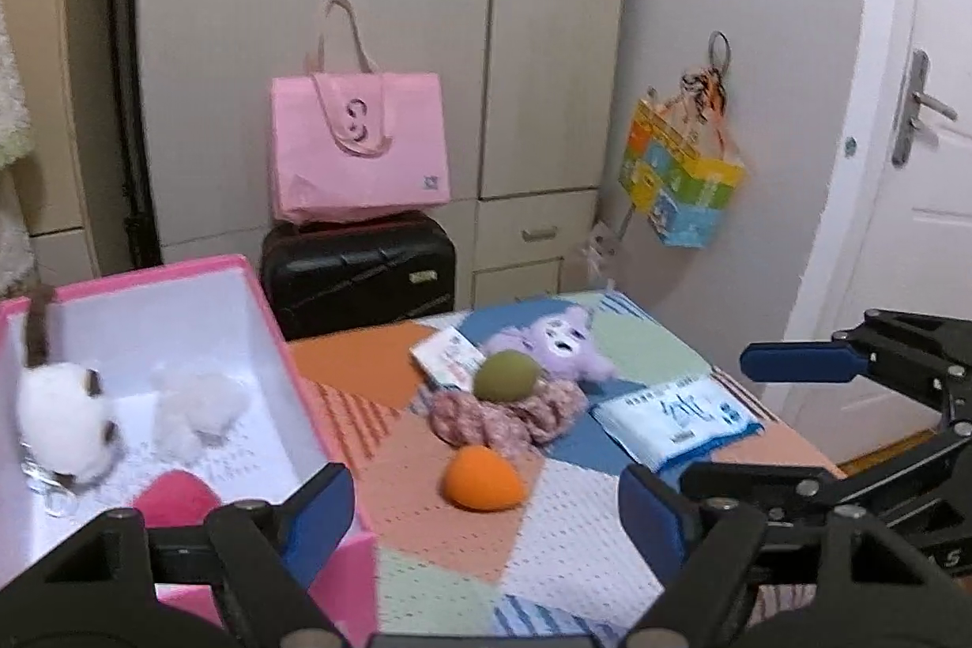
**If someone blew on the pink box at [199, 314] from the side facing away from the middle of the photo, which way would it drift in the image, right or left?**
right

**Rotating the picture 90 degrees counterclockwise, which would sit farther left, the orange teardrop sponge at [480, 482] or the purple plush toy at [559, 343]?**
the purple plush toy

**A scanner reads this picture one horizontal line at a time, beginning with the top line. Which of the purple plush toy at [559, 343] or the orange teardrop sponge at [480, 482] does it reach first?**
the purple plush toy

